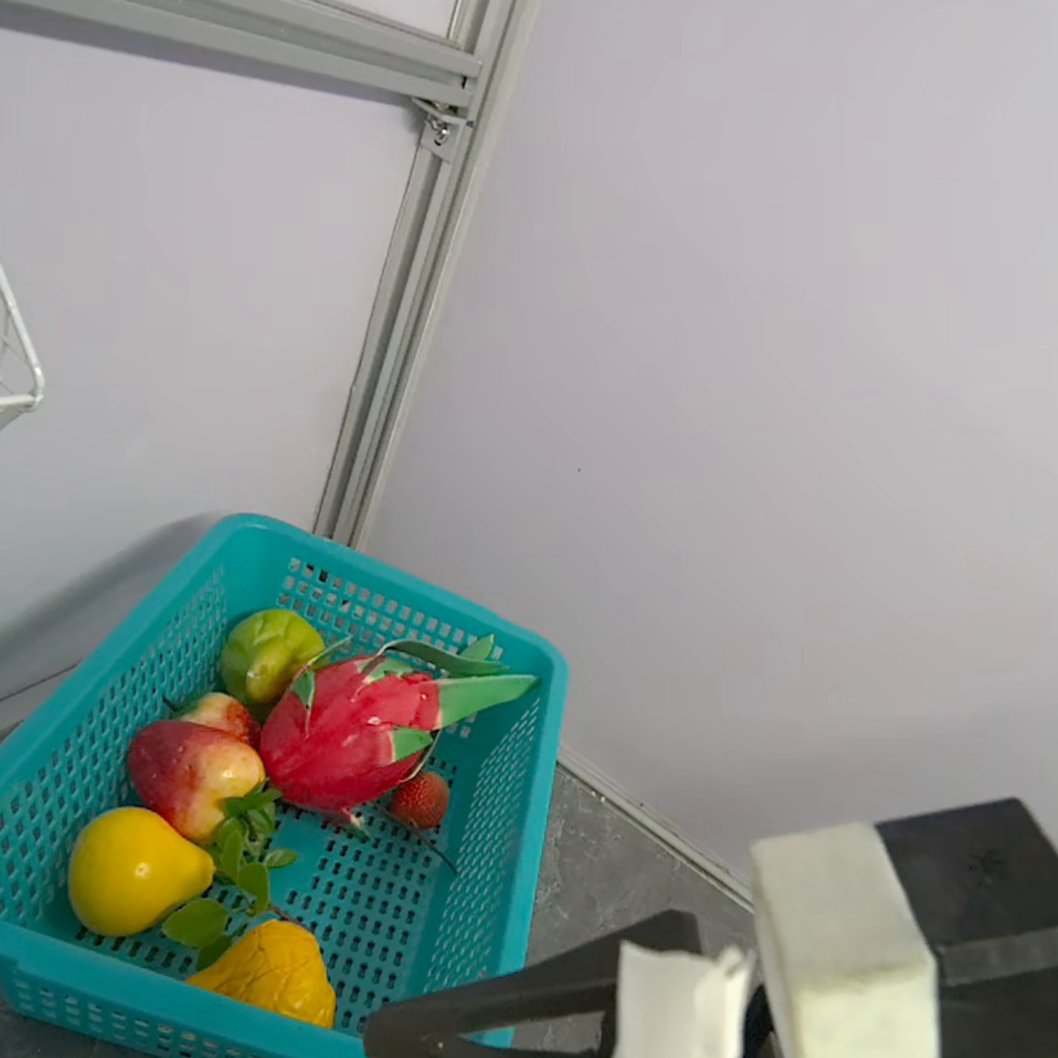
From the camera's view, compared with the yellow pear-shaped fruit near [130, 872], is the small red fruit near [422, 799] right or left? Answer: Right
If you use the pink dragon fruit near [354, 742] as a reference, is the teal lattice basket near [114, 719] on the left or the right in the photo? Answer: Left
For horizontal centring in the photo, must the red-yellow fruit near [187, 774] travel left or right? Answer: Right
